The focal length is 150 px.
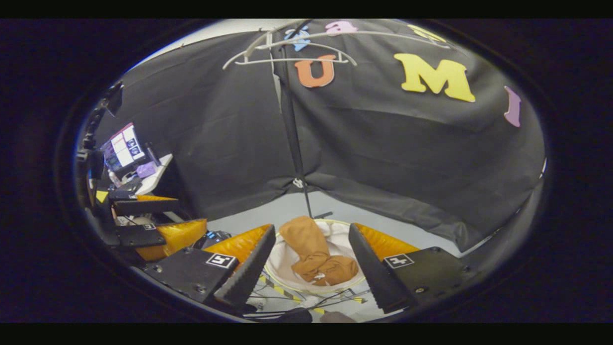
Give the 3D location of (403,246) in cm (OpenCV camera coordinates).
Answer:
(7.7, 6.5, 8.5)

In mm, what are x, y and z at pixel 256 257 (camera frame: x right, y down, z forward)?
(-38, 70, 89)

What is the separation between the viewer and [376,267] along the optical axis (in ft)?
0.229

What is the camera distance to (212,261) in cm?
6.0

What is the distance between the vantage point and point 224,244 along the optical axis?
0.094 m

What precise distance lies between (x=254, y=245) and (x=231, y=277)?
0.047 meters

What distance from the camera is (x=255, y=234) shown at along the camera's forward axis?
120mm

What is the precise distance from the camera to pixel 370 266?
3.07 inches

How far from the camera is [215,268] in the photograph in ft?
0.180

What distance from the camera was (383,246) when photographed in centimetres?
9.2

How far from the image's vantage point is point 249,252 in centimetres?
9.0

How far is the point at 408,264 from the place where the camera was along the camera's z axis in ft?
0.178

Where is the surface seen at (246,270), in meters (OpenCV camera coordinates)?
(-0.040, 0.069, 0.069)
